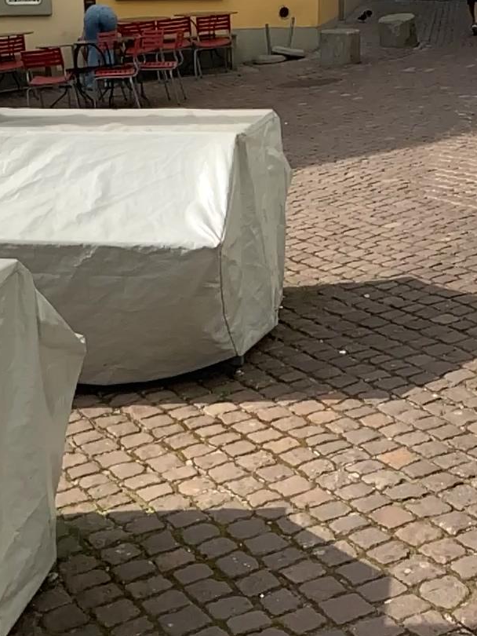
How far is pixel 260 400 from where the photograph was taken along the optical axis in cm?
428

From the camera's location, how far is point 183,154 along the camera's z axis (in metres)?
4.36

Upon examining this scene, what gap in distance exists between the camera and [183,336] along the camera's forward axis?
4.32 meters

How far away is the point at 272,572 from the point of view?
3094 millimetres

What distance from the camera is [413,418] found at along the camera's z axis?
3946 millimetres

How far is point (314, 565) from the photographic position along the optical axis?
3.09 metres

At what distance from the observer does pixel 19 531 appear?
9.48 feet

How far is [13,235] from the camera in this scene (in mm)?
4349

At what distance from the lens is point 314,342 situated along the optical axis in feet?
15.6
